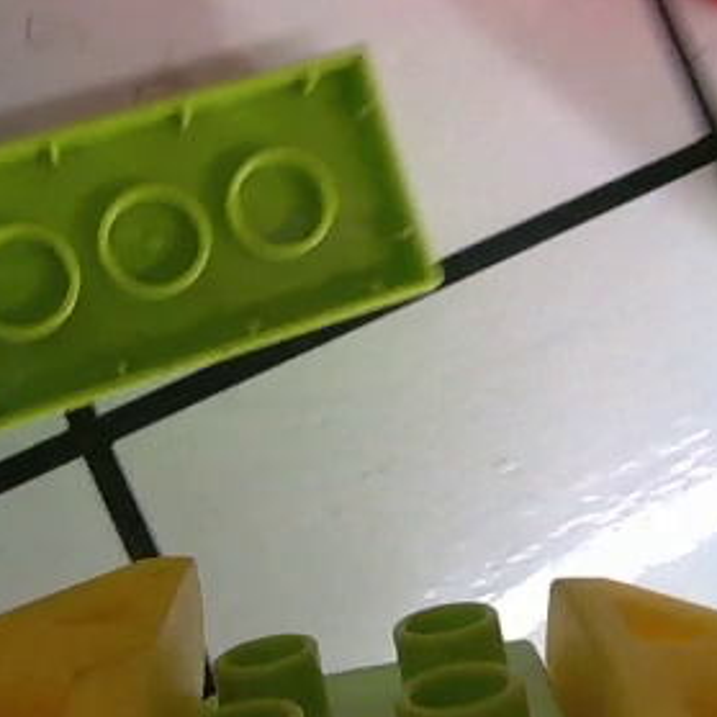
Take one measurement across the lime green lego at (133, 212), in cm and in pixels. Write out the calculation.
Actual span: about 3.1 cm
Opposite edges: (105, 118), (179, 367)
Span in pixels = sqrt((179 - 105)^2 + (367 - 118)^2) = 260 px
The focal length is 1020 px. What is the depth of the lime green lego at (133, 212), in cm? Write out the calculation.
Distance = focal length * actual span / span in pixels = 1020 * 3.1 / 260 = 12.2 cm
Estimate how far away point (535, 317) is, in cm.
14.4
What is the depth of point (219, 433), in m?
0.13
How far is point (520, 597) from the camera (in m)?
0.14
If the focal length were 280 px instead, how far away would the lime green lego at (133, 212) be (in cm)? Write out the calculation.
Distance = focal length * actual span / span in pixels = 280 * 3.1 / 260 = 3.3 cm
